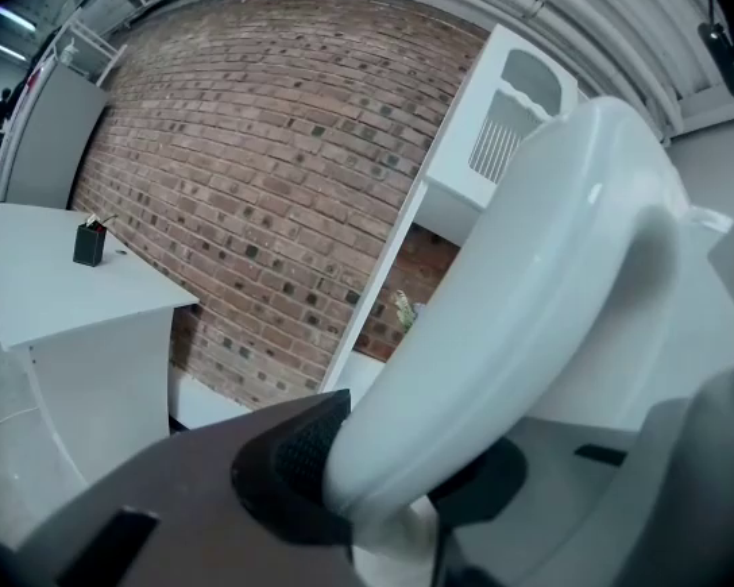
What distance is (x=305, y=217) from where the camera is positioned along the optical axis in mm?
646

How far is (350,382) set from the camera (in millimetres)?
608

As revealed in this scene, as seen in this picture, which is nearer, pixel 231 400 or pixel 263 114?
pixel 263 114

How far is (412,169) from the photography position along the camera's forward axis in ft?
2.051

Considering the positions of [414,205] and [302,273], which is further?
[302,273]

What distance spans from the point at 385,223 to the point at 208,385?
3.246ft

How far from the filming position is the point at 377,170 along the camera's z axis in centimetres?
62.6

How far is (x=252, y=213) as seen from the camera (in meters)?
0.642

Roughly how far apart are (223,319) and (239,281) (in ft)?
0.550

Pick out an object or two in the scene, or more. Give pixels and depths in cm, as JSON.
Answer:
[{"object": "curved white handle", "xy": [524, 308], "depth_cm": 3.8}]

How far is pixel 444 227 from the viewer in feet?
1.661

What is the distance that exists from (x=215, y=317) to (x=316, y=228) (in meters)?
0.523

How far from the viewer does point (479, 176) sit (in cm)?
31.2

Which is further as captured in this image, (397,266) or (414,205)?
(397,266)

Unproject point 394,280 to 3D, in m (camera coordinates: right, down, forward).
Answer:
(0.092, -0.045, 0.674)

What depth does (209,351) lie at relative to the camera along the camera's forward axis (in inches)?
27.88

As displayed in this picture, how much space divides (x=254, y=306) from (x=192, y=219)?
44.6cm

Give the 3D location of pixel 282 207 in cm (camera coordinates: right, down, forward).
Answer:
(-29.0, -29.4, 64.0)
